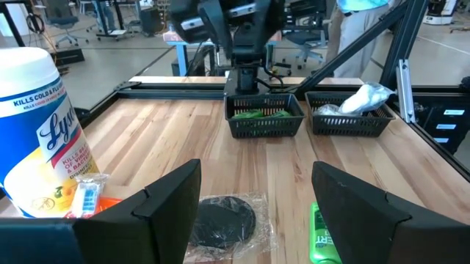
To be level with the green Pert bottle at (324, 253), the gripper must still advance 10.3 cm.
Aligning the TCP with the green Pert bottle at (324, 253) requires a shift to the right.
